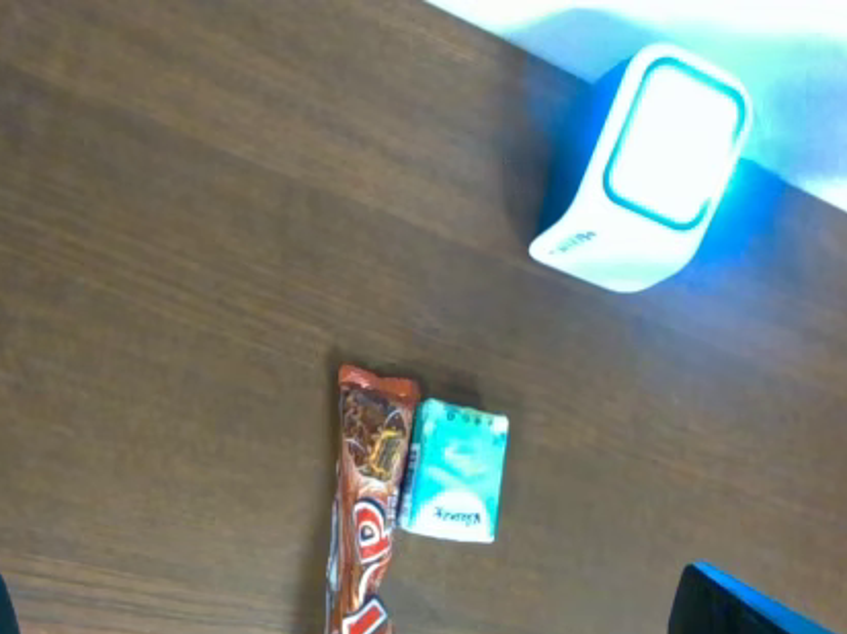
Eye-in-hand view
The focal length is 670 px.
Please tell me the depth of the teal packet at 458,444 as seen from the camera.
That's 14.9 in.
